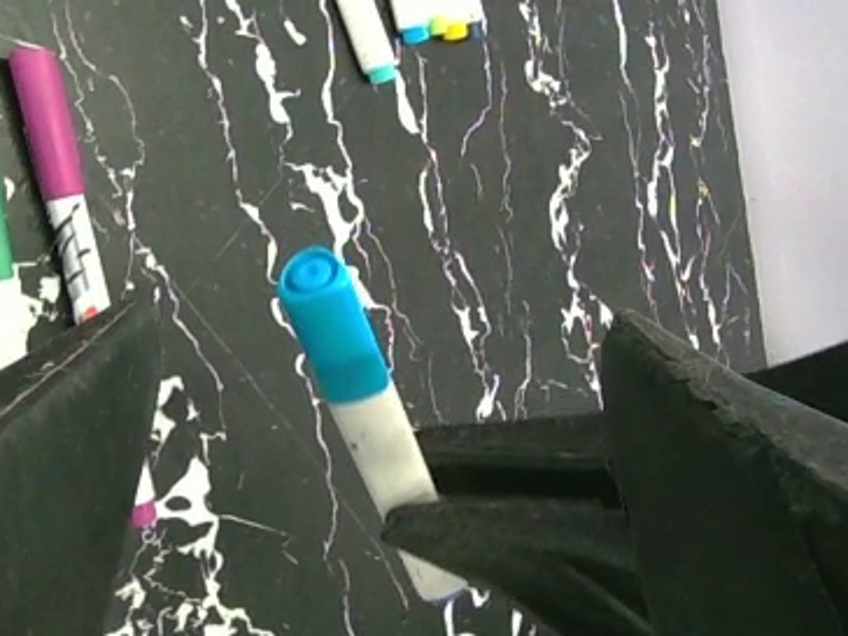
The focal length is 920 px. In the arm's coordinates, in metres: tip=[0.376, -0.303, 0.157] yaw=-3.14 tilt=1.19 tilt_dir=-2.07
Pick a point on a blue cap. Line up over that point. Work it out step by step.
Blue cap: at (318, 297)
Where the gripper would land: (338, 325)
Offset right in the picture ≈ -0.006 m
Offset up in the picture ≈ 0.005 m
Picture right, in the arm's axes = (cos(yaw), sin(yaw)) = (cos(-3.14), sin(-3.14)) = (-1.000, -0.002)
Picture up, in the arm's axes = (-sin(yaw), cos(yaw)) = (0.002, -1.000)
Move = offset right × picture right + offset up × picture up = -0.006 × (-1.000, -0.002) + 0.005 × (0.002, -1.000) = (0.006, -0.005) m
Goal = tip + move = (0.376, -0.303) + (0.006, -0.005) = (0.382, -0.308) m
Distance to move = √(0.006² + (-0.005)²) = 0.008 m
Lined up to begin with (within 0.02 m)? 0.008 < 0.02, so yes
